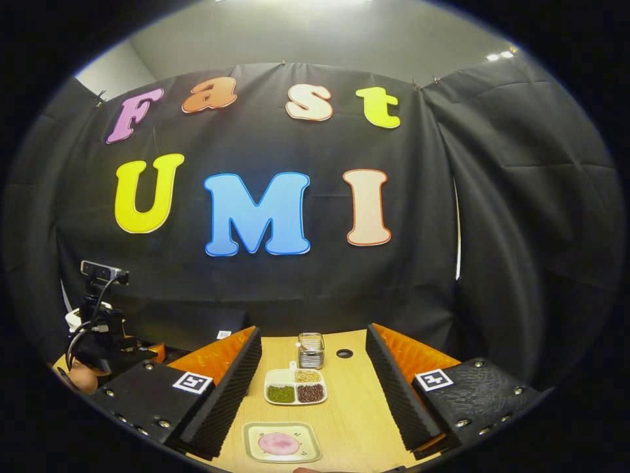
Give the depth of the spot at pixel <432, 292> relative to the camera.
74.6 centimeters
Can you tell how far the spot at pixel <412, 188> is from the camera?
74.5 centimeters
How far back is the spot at pixel <402, 127> relative to the spot at pixel <176, 222>, as seen by the camera?
15.6 centimeters
